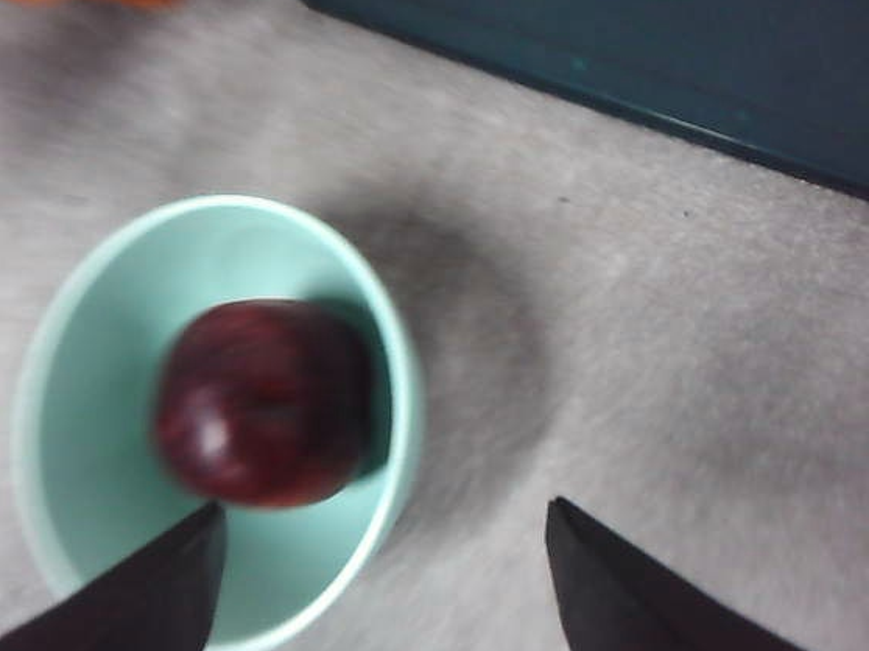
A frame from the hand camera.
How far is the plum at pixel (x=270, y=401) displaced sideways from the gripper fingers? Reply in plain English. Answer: Best guess: 2.9cm to the left.
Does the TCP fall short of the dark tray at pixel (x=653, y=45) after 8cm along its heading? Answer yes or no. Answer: Yes
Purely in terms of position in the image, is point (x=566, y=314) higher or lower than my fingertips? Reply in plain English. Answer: In the image, point (x=566, y=314) appears higher than the fingertips.
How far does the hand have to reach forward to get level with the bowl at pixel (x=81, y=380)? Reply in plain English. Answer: 8.0cm along the approach axis.
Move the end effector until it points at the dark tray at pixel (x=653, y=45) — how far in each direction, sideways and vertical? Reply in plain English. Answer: The move is 7.7cm to the right and 8.2cm up.
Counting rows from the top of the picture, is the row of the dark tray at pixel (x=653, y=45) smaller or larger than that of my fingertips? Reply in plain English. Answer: The row number is smaller for the dark tray at pixel (x=653, y=45).
